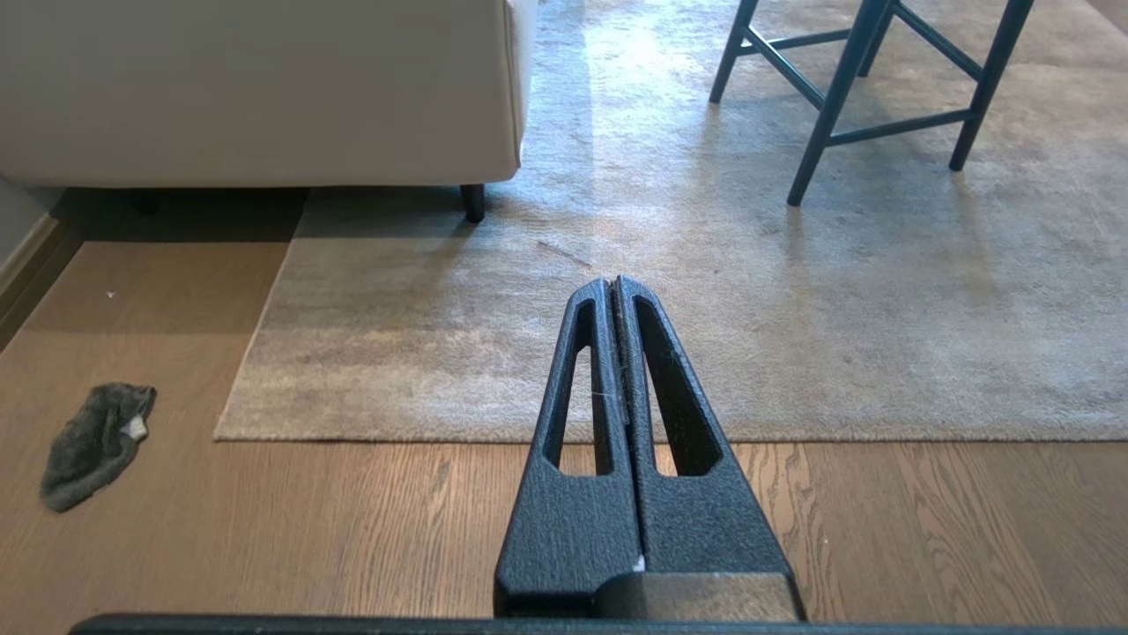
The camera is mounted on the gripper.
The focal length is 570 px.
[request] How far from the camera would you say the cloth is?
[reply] 78.8 centimeters
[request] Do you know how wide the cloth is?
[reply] 10.0 centimeters
